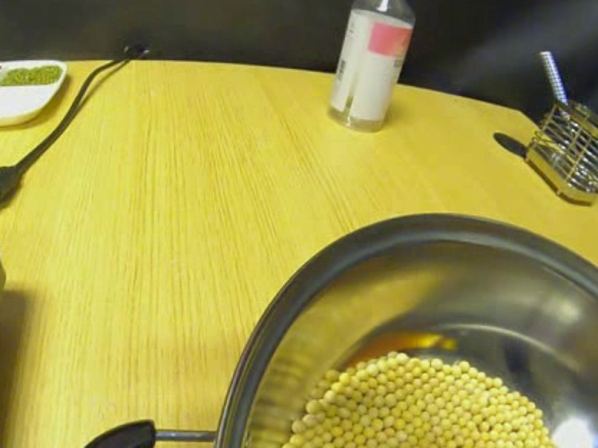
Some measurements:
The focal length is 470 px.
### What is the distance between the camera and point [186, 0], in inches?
18.4 inches

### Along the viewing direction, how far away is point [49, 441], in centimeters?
14.8 centimeters

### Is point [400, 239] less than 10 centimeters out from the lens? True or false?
false

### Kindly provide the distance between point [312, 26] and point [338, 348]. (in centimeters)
46.0 centimeters

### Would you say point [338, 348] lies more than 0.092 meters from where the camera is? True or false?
true

